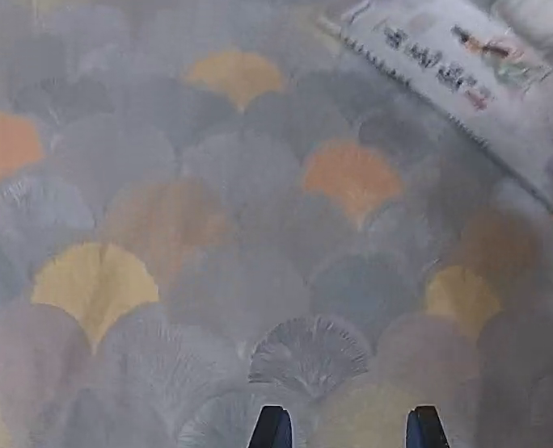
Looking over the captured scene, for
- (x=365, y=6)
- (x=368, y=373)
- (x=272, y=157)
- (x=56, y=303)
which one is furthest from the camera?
(x=365, y=6)

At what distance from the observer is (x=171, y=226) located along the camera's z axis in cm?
22.9

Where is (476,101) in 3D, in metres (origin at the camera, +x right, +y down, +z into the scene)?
(0.145, -0.095, 0.341)

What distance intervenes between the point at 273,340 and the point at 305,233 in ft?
0.188

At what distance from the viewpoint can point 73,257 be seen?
208 millimetres

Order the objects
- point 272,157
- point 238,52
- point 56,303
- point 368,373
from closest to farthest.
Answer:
point 56,303, point 368,373, point 272,157, point 238,52

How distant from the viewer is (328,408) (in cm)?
21.1

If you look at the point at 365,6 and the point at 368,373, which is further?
the point at 365,6

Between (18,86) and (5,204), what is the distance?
0.236 feet

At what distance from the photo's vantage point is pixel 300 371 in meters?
0.215

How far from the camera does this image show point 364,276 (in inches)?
9.67

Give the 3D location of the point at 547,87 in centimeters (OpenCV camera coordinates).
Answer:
(23.3, -12.9, 38.1)

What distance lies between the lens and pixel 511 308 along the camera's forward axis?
0.874 feet

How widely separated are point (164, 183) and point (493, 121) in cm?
23.8

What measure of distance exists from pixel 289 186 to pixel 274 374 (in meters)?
0.096

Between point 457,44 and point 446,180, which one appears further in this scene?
point 457,44

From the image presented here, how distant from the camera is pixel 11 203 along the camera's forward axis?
0.687 feet

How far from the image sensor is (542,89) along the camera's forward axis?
0.378m

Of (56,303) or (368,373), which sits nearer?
(56,303)

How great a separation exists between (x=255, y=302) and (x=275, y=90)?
0.129 m

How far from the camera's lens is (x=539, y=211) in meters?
0.312

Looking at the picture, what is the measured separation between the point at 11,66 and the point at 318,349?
225 mm

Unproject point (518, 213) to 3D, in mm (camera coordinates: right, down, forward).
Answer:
(160, -10, 303)
